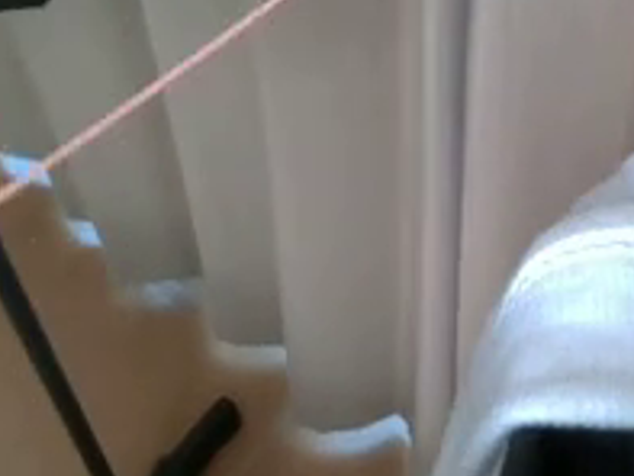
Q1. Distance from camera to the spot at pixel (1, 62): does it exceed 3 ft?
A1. Yes

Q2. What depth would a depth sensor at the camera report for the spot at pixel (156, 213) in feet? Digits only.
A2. 4.6

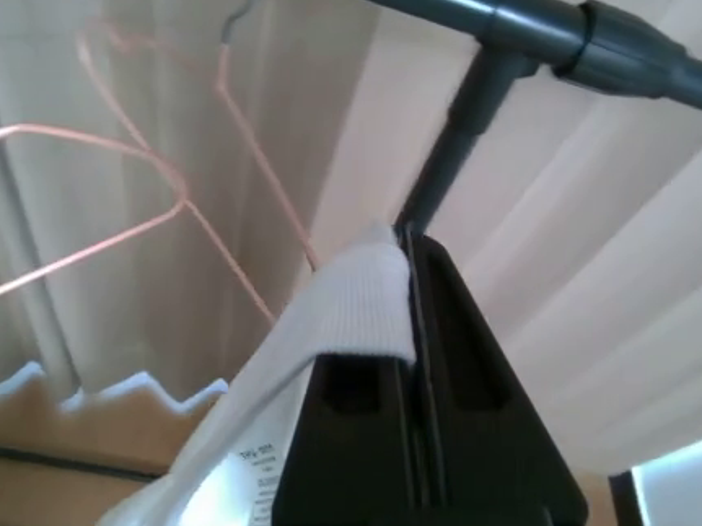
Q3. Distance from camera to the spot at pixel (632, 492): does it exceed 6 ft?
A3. No

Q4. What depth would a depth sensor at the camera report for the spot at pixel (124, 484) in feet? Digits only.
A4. 3.5

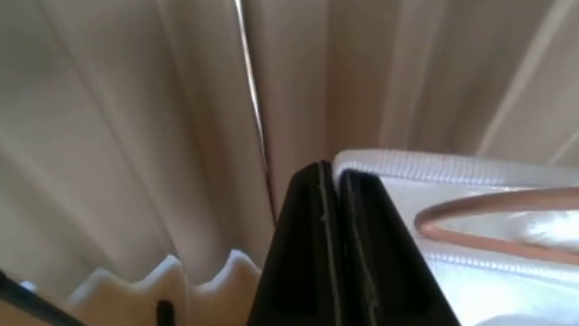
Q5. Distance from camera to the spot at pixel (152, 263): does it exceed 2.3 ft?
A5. Yes

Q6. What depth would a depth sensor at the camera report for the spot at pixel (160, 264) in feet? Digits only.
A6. 4.0

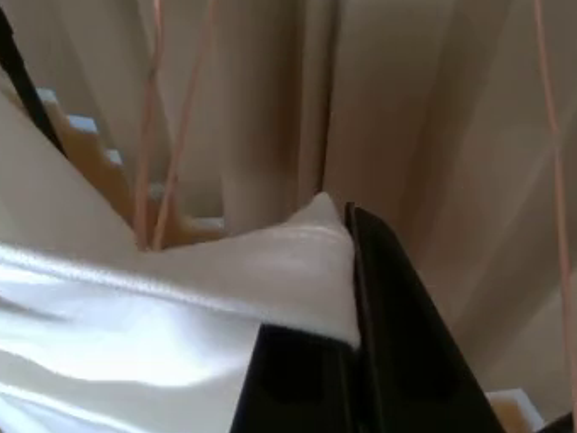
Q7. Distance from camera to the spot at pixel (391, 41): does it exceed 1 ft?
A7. Yes

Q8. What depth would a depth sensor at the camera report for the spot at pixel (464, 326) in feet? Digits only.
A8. 3.7

